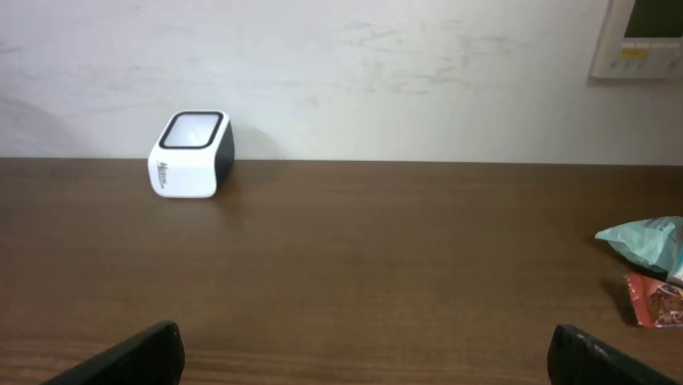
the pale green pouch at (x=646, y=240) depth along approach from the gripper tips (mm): 258
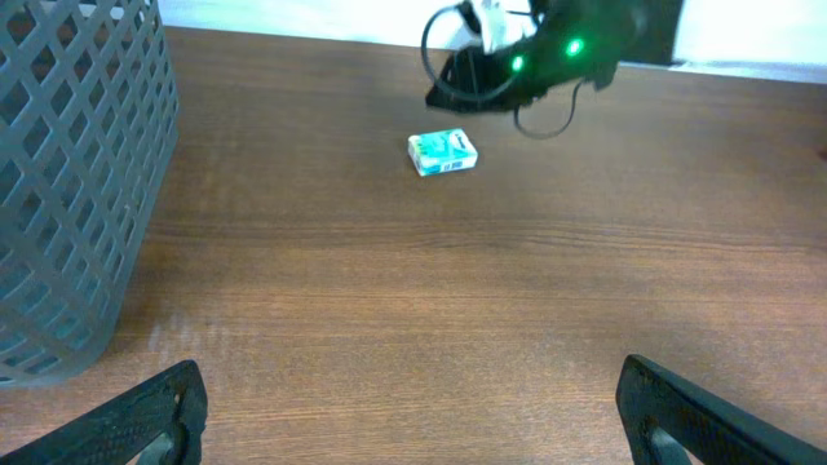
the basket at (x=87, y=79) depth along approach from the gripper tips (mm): 222
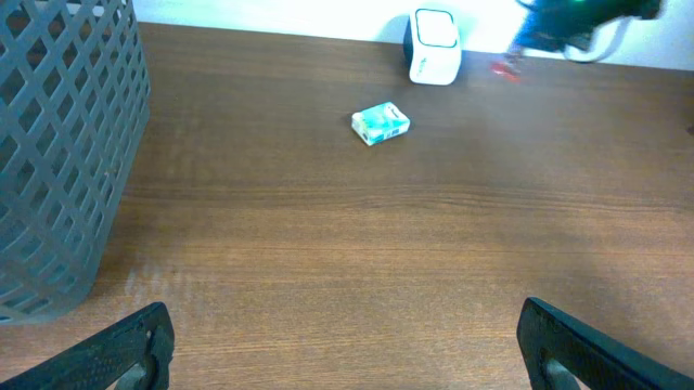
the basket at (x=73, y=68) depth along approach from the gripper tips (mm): 222
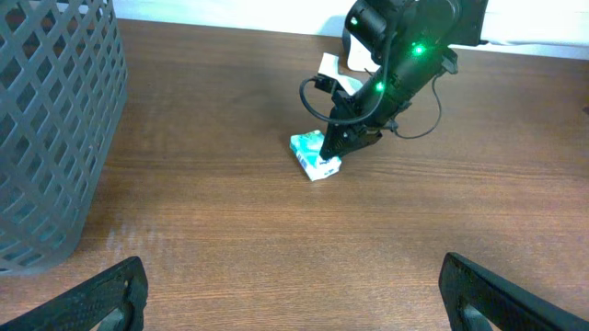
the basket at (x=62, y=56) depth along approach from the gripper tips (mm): 222
